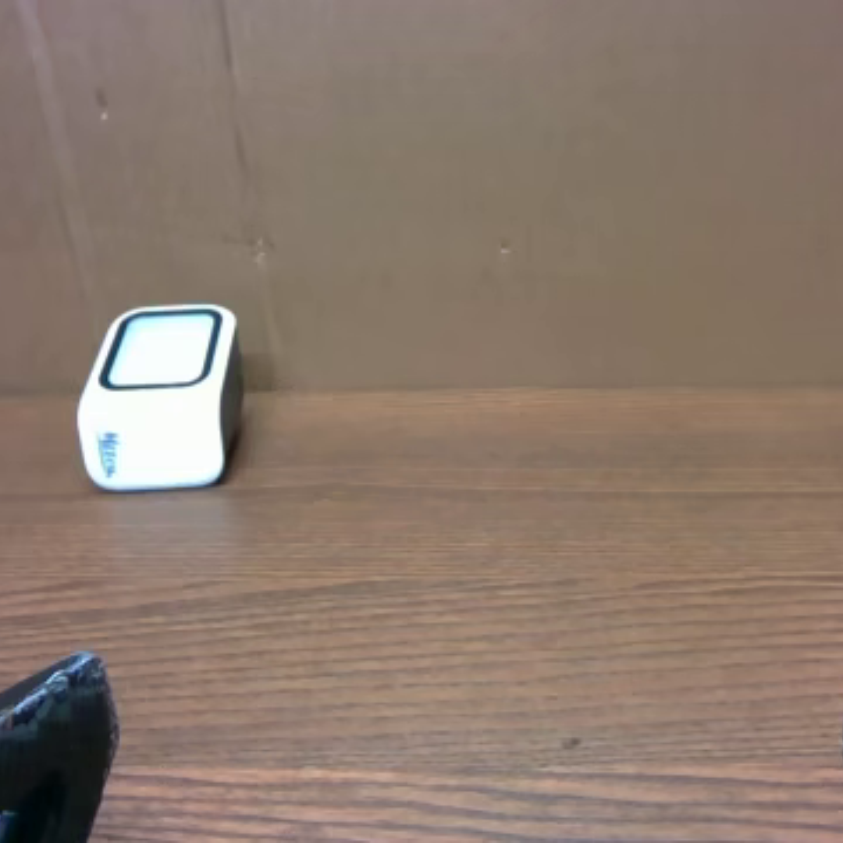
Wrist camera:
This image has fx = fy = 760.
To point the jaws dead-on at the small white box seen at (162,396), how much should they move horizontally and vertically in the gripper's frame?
20.3 cm left, 11.7 cm down
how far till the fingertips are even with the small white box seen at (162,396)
37.3 cm
